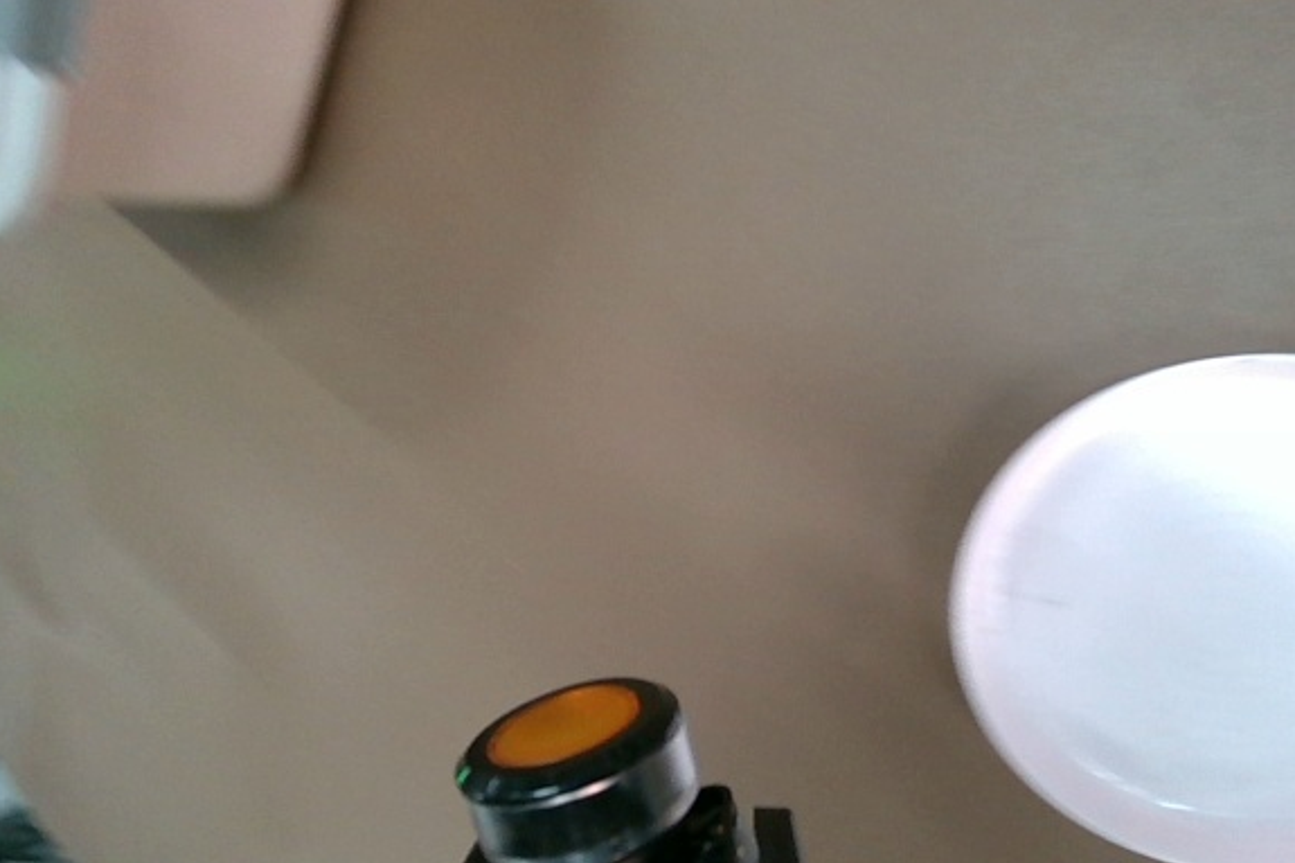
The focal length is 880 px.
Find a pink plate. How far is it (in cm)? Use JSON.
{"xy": [1208, 609], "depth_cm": 30.8}
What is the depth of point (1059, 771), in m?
0.334
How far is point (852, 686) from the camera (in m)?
0.378
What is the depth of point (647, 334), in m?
0.384
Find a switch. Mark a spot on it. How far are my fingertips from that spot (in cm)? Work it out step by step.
Where the fingertips would meet: at (648, 859), depth ≈ 16.4 cm
Switch: at (582, 789), depth ≈ 11.9 cm
Forward = object depth − fingertip depth = 11.9 − 16.4 = -4.5 cm
Right of the fingertips ≈ -0.6 cm
Down from the fingertips ≈ -2.6 cm
Distance = √(forward² + right² + down²) = √((-4.5)² + (-0.6)² + (-2.6)²) = 5.2 cm
